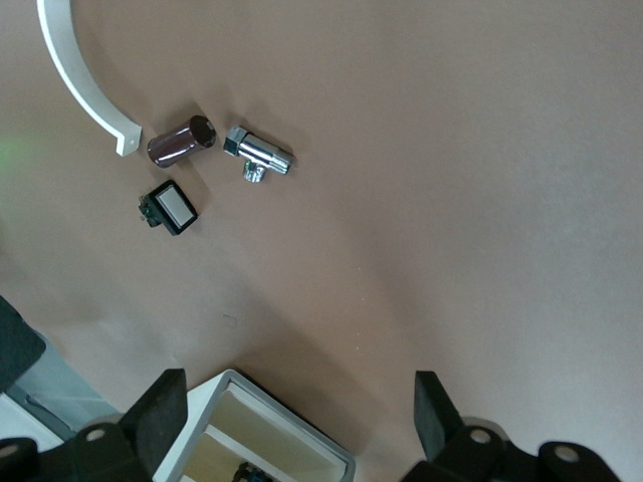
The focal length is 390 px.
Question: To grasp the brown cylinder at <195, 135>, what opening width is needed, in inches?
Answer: 0.9 in or so.

